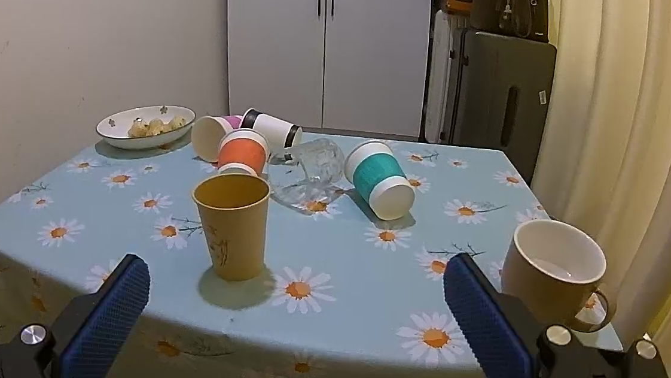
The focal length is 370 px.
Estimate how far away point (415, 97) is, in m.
1.73
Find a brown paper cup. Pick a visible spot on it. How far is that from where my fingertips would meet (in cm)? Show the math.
Where the fingertips would meet: at (297, 259), depth ≈ 12.9 cm
Brown paper cup: at (243, 220), depth ≈ 30.8 cm
Forward = object depth − fingertip depth = 30.8 − 12.9 = 17.9 cm
Right of the fingertips ≈ -4.4 cm
Down from the fingertips ≈ 1.6 cm
Distance = √(forward² + right² + down²) = √(17.9² + (-4.4)² + 1.6²) = 18.5 cm
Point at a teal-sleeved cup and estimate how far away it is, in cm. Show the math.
Location: (373, 169)
Opposite edges: (361, 196), (400, 165)
Span in pixels = √((400 − 361)² + (196 − 165)²) = 50 px
Physical span ≈ 6.2 cm
Depth = focal length × physical span ÷ span in pixels = 370 × 6.2 ÷ 50 = 45.9 cm
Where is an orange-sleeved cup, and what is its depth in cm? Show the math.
Location: (243, 150)
Opposite edges: (218, 150), (268, 153)
Span in pixels = √((268 − 218)² + (153 − 150)²) = 50 px
Physical span ≈ 6.9 cm
Depth = focal length × physical span ÷ span in pixels = 370 × 6.9 ÷ 50 = 51.1 cm
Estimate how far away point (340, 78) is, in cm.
177.7
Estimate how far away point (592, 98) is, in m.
0.90
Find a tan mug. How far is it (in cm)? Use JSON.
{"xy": [555, 283], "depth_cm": 22.6}
